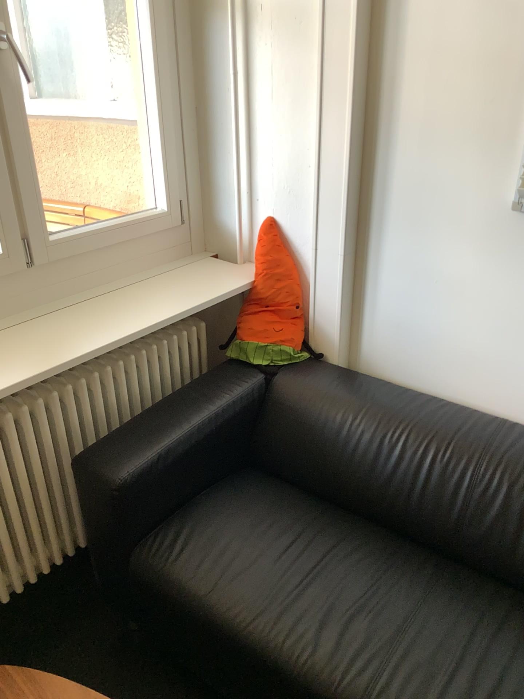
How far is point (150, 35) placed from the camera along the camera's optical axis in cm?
197

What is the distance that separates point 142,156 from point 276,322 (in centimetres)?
87

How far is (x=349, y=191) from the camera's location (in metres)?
1.77

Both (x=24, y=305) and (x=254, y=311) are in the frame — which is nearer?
(x=24, y=305)

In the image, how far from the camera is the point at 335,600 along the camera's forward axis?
1376 millimetres

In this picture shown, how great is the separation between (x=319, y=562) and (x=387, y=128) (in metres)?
1.21

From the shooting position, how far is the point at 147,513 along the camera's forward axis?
1.62 m

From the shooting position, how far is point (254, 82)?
1.86 m

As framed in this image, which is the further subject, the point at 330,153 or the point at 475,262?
the point at 330,153

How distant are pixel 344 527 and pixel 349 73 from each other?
50.4 inches

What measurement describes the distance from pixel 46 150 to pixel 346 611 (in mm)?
2173

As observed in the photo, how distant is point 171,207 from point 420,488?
4.32ft

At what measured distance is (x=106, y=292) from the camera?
192 cm

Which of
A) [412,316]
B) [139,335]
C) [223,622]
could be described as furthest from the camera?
[412,316]

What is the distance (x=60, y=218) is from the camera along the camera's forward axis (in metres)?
2.84

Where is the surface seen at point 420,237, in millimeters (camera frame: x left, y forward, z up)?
(-468, 1699, 306)

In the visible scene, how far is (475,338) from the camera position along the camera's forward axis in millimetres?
1697

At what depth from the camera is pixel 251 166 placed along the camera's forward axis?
199cm

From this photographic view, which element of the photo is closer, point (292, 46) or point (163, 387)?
point (292, 46)

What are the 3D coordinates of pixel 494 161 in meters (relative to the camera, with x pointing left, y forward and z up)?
(-0.60, 1.48, 0.46)

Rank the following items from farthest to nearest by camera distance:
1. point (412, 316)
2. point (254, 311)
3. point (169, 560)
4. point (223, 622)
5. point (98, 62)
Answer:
point (98, 62) → point (254, 311) → point (412, 316) → point (169, 560) → point (223, 622)

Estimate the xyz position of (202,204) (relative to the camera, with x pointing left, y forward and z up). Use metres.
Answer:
(0.22, 2.18, 0.52)

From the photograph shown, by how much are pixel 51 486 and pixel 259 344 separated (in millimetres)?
788
